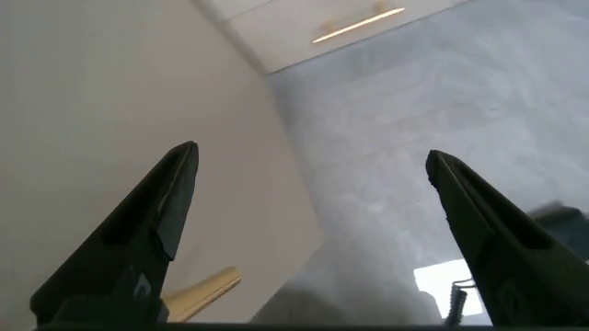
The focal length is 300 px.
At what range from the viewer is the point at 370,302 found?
679mm

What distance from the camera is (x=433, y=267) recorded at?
0.646 meters

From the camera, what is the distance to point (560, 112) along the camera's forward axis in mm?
609

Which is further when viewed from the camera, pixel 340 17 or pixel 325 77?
pixel 325 77

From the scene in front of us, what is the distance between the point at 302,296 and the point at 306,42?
57.3 cm

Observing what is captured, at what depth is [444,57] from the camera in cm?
68.0

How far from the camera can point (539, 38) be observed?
0.638m

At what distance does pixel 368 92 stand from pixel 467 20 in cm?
26.8

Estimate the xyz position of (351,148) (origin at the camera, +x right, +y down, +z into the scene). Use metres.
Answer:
(0.138, -0.039, 0.719)

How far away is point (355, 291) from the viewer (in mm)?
696

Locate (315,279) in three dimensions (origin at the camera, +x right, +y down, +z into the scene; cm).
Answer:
(5.3, 27.8, 72.4)

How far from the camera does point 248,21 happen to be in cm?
48.7

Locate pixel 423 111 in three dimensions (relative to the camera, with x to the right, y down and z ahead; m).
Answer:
(0.296, -0.120, 0.681)

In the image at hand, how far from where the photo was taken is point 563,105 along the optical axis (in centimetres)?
60.9

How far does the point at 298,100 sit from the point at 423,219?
40.7 centimetres

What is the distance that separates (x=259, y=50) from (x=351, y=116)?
27.3 centimetres

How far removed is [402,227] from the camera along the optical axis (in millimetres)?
668

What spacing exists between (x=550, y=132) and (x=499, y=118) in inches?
3.82

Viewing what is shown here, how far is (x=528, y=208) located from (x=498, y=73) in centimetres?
29.4
